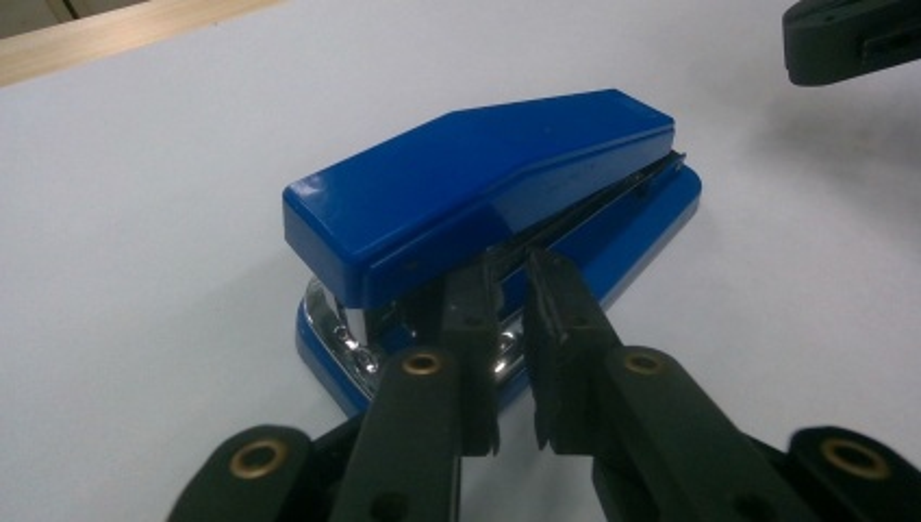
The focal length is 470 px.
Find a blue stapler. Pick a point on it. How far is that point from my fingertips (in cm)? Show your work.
Where the fingertips would meet: pixel (501, 292), depth ≈ 11.4 cm
Blue stapler: pixel (554, 172), depth ≈ 8.7 cm
Ahead = object depth - fingertip depth = 8.7 - 11.4 = -2.7 cm
Right of the fingertips ≈ 0.8 cm
Down from the fingertips ≈ -2.4 cm
Distance = sqrt(ahead^2 + right^2 + down^2) = sqrt((-2.7)^2 + 0.8^2 + (-2.4)^2) = 3.7 cm
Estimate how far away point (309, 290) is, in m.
0.116
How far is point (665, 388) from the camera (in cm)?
6.3
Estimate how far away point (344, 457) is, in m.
0.065
